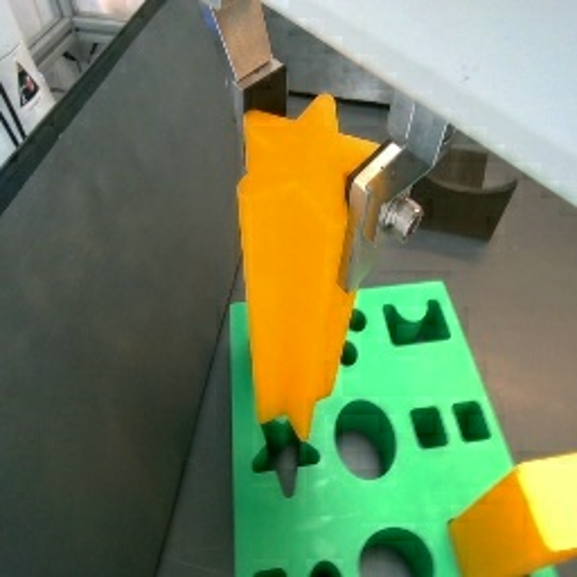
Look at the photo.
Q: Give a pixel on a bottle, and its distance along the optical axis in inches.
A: I'd need a view that shows the bottle, and this one doesn't.
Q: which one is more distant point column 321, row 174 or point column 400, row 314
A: Point column 400, row 314
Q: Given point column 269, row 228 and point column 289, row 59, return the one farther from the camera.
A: Point column 289, row 59
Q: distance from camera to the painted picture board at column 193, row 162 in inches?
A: The camera can't see the painted picture board from here.
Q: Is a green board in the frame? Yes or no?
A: Yes
